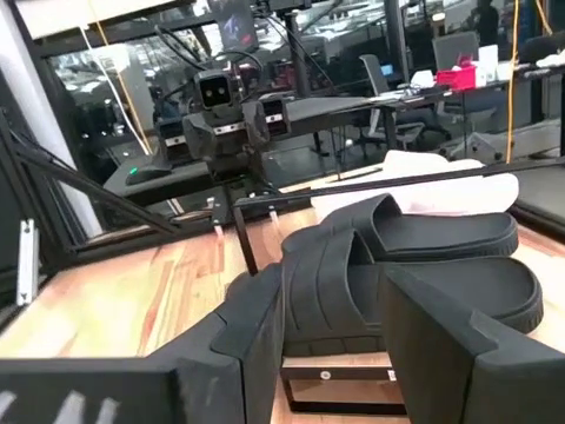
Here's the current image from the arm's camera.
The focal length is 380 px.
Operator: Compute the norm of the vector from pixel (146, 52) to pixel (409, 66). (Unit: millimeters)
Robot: 2346
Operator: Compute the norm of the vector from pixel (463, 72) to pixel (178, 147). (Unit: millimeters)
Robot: 2375
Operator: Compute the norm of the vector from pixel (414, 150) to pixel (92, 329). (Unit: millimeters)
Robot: 3699
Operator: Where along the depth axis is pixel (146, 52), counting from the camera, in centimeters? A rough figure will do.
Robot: 320
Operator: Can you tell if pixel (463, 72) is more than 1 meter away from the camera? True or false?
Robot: True.
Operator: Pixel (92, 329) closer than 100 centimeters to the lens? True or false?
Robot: True.
